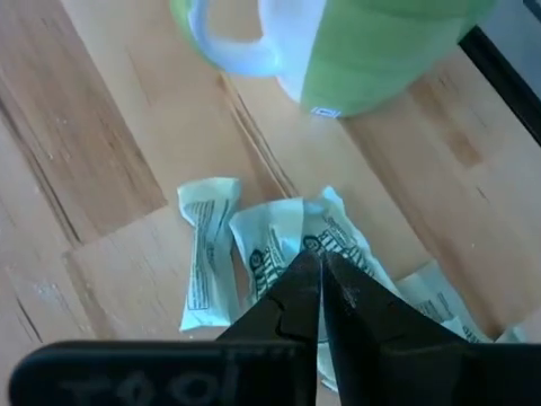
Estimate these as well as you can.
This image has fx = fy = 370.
### At what distance from the camera does the spot at pixel <230, 133> appear? Tell me briefly.
About 16.6cm.

### For this image, determine the depth of the spot at pixel <171, 95>. Answer in a sentence.
I'd estimate 17.0cm.

### Estimate the distance from the camera to the spot at pixel <418, 212>. Tell me briefly.
Around 16.4cm.

### The spot at pixel <166, 229> is how far from the camera? Answer in a sentence.
That's 14.9cm.

### Find the depth of the spot at pixel <102, 264>. Answer in a sentence.
I'd say 14.2cm.

### Guess how far the spot at pixel <36, 240> is from the lens. Tell me briefly.
Approximately 14.2cm.

### How far away from the viewer does the spot at pixel <96, 289> sit? Tell me briefly.
Depth: 13.8cm.

